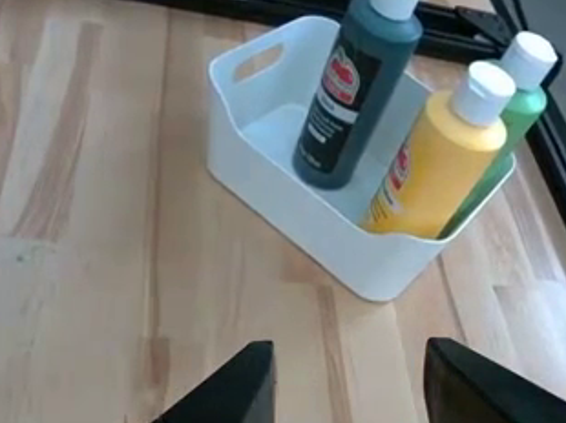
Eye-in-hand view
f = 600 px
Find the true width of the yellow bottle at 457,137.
I'd estimate 4.4 centimetres.
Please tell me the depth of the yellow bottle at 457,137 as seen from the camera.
Roughly 30.7 centimetres from the viewpoint.
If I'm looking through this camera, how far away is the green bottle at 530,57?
Maybe 34.2 centimetres.
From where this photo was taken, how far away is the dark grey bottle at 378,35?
Approximately 35.7 centimetres.
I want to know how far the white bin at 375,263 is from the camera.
It's roughly 38.1 centimetres from the lens.
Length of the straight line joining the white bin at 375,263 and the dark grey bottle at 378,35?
My estimate is 13.9 centimetres.
